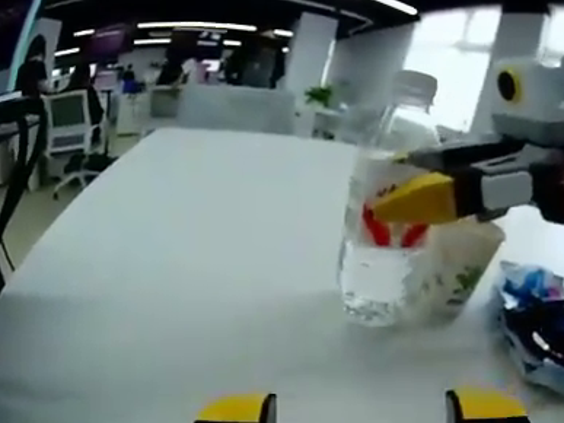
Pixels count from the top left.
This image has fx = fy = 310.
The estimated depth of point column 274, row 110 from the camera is 1.13 m.
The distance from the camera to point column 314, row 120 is 3.23 m.
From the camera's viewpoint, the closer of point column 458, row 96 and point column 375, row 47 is point column 458, row 96.
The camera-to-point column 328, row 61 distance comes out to 5.14 m.
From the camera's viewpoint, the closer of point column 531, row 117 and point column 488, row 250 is point column 531, row 117.
